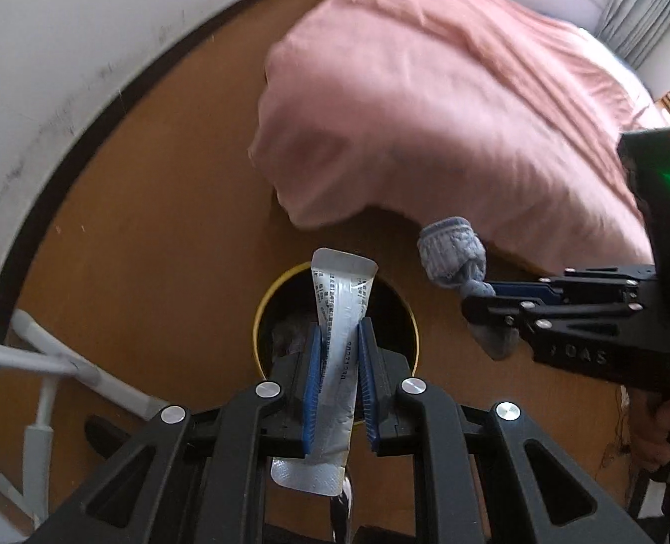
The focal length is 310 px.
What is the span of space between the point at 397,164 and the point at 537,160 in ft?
0.803

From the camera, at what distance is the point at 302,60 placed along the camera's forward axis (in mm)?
351

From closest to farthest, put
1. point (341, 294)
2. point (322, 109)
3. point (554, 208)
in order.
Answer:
point (341, 294)
point (322, 109)
point (554, 208)

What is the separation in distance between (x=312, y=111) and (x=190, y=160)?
517 mm

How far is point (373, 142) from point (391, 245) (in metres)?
0.439

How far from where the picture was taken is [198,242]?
25.95 inches

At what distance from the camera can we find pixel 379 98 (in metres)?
0.349

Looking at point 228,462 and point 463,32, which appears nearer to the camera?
point 228,462

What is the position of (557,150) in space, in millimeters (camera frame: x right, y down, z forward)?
(470, -246, 481)

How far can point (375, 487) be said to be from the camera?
22.73 inches

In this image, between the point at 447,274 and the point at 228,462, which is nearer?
the point at 228,462

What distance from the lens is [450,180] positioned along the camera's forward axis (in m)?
0.408

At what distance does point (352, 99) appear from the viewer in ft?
1.141

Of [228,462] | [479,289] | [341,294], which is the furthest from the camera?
[479,289]

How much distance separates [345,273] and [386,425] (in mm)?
84

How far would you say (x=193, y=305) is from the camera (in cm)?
61.2

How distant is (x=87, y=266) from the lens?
563 millimetres

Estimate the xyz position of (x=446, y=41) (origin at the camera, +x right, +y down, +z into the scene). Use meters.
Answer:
(0.262, -0.531, 0.528)

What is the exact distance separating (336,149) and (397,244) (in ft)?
1.458

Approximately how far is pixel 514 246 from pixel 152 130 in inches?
39.04

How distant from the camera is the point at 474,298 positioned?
0.174m

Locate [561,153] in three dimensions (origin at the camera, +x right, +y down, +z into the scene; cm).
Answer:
(48.6, -24.4, 48.5)

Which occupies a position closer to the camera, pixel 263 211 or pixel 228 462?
pixel 228 462
